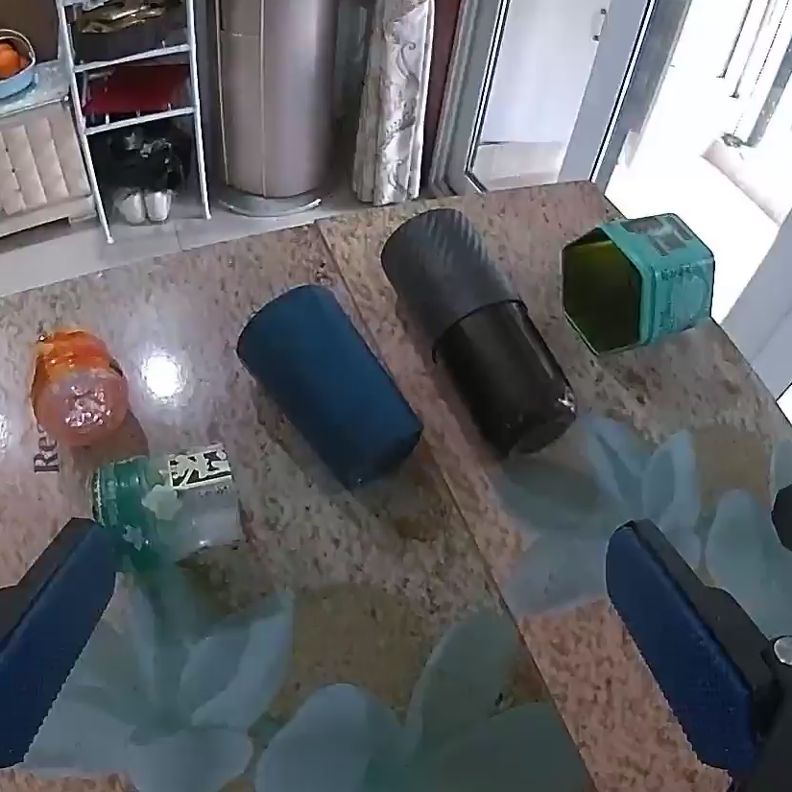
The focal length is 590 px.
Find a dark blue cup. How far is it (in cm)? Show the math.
Pixel: (299, 344)
Edge pixels: (288, 417), (375, 355)
Span in pixels = √((375 - 288)² + (417 - 355)²) = 107 px
Real span ≈ 6.6 cm
Distance from the camera = focal length · real span / span in pixels = 590 · 6.6 / 107 = 36.4 cm
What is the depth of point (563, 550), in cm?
36.3
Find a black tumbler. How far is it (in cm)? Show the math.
Pixel: (469, 313)
Edge pixels: (434, 359), (523, 304)
Span in pixels = √((523 - 434)² + (359 - 304)²) = 105 px
Real span ≈ 7.2 cm
Distance from the camera = focal length · real span / span in pixels = 590 · 7.2 / 105 = 40.5 cm
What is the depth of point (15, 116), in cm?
131.0
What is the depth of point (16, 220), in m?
1.534
